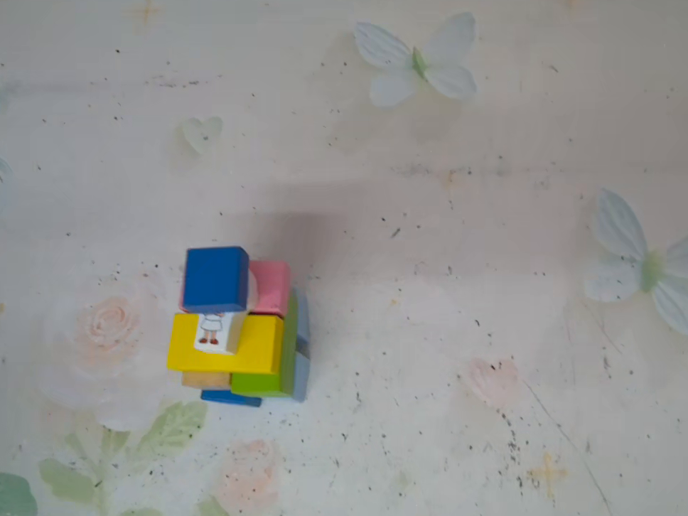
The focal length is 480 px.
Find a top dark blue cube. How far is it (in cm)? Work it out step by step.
Position in the image: (215, 266)
Opposite edges: (215, 247), (215, 312)
Size in pixels = 312 - 247 = 65 px
Actual size ~ 3.2 cm
Depth = focal length * actual size / size in pixels = 480 * 3.2 / 65 = 23.6 cm
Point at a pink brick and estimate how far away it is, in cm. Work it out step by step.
Position in the image: (271, 273)
Opposite edges: (270, 261), (270, 313)
Size in pixels = 313 - 261 = 52 px
Actual size ~ 2.9 cm
Depth = focal length * actual size / size in pixels = 480 * 2.9 / 52 = 26.8 cm
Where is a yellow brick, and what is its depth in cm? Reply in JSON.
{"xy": [262, 332], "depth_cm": 26.9}
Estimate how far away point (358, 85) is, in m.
0.398
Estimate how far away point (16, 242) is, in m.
0.376
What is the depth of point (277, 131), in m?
0.390
